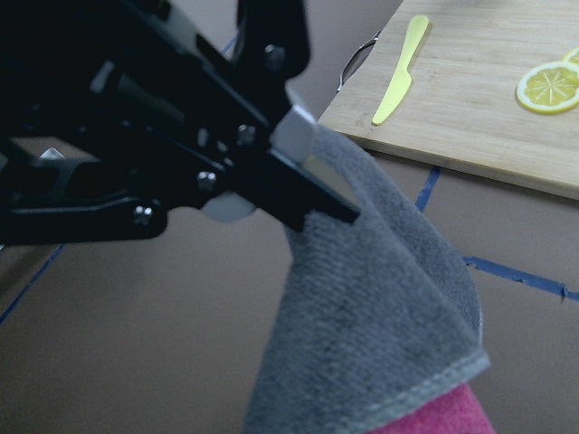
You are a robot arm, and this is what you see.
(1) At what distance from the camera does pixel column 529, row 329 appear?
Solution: roughly 0.300 m
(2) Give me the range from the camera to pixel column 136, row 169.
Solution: roughly 0.108 m
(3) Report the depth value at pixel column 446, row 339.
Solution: roughly 0.127 m
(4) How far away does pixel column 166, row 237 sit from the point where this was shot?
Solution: roughly 0.483 m
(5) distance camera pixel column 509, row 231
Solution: roughly 0.344 m
